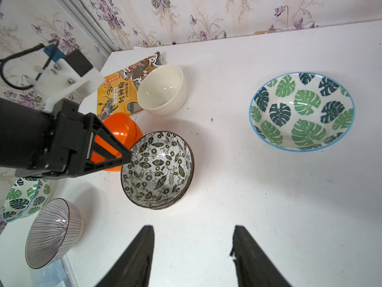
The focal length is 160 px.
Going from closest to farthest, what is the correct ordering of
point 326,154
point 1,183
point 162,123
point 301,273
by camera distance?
point 301,273 → point 326,154 → point 162,123 → point 1,183

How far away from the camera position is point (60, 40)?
53.9cm

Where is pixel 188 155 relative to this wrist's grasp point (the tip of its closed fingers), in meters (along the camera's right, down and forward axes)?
(-0.003, -0.033, 0.149)

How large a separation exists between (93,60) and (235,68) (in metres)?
0.58

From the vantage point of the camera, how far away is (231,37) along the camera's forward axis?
443 mm

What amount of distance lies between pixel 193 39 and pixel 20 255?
70.3 cm

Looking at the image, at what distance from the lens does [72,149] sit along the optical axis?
0.516ft

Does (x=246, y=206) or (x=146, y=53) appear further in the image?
(x=146, y=53)

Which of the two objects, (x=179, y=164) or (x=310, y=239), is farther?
(x=179, y=164)

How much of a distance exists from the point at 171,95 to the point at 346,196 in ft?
1.18

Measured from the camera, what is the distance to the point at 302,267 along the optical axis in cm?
19.9

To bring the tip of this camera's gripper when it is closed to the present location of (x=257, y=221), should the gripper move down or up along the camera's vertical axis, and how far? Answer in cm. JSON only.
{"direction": "down", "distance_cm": 5.5}

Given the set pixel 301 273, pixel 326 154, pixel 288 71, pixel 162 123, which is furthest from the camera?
pixel 162 123

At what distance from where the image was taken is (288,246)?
0.692 ft

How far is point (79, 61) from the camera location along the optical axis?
0.19 meters

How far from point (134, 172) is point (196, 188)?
11.3 centimetres

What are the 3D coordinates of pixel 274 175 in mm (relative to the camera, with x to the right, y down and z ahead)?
(129, 46, 250)

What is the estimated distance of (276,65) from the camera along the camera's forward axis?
33.1 cm

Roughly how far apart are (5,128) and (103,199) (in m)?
0.27

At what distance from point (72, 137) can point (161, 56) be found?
410 millimetres

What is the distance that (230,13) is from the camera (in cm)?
39.9

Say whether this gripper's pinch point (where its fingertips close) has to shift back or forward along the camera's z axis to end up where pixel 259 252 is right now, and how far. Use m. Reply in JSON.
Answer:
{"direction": "back", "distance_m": 0.022}

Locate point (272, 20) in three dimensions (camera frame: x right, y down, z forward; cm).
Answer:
(19.1, -26.9, 37.6)

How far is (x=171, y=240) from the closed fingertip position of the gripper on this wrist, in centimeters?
20.5

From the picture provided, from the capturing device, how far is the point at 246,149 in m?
0.28

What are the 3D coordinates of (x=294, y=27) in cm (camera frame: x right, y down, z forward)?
(24.0, -24.8, 37.0)

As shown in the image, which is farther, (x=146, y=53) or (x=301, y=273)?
(x=146, y=53)
